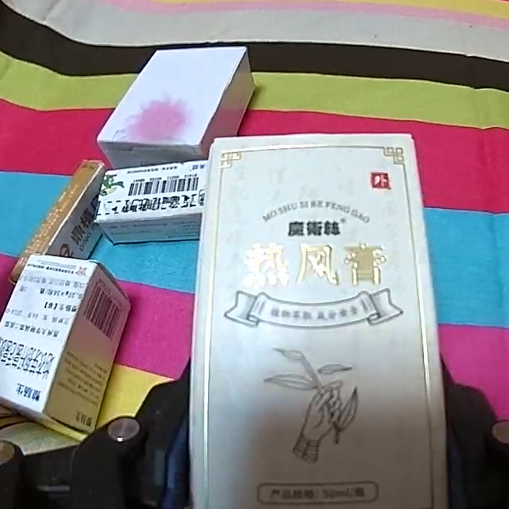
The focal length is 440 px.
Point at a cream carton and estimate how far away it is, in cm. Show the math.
Location: (320, 336)
Edges: (191, 349), (438, 342)
Span in pixels = sqrt((438 - 191)**2 + (349 - 342)**2) = 247 px
True span ~ 5.0 cm
Distance from the camera = focal length * true span / span in pixels = 440 * 5.0 / 247 = 8.9 cm
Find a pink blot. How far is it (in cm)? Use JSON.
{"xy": [179, 106], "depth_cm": 22.8}
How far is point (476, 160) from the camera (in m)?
0.242
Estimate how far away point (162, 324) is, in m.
0.193
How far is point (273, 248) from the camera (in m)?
0.094
